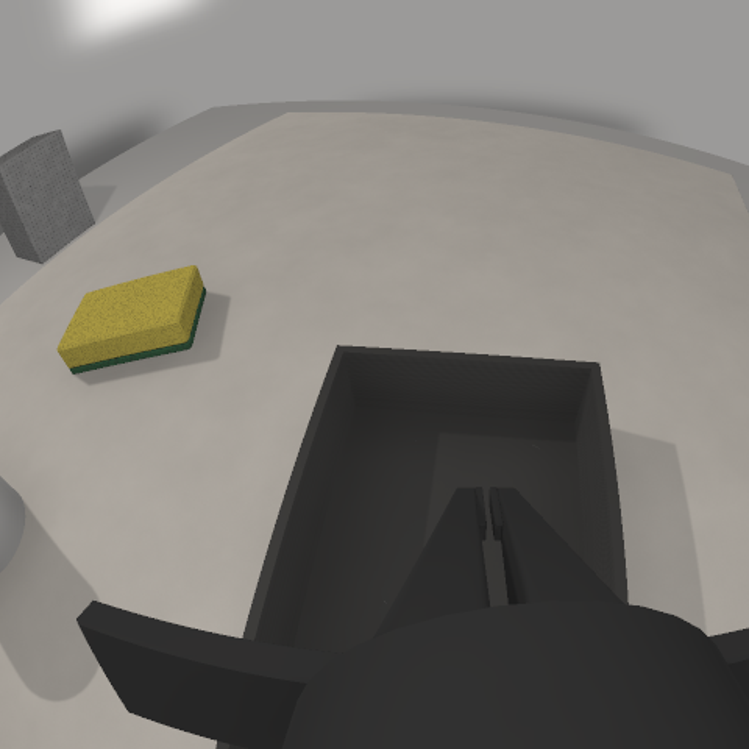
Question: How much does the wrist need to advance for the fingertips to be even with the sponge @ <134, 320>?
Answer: Something like 16.7 cm.

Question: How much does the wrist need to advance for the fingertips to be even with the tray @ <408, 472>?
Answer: Something like 10.1 cm.

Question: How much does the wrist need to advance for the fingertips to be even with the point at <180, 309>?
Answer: Something like 17.6 cm.

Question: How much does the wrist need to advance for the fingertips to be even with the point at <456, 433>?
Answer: Something like 12.1 cm.

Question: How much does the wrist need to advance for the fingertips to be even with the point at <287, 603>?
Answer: Something like 2.6 cm.

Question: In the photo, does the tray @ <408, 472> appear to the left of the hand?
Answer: Yes.

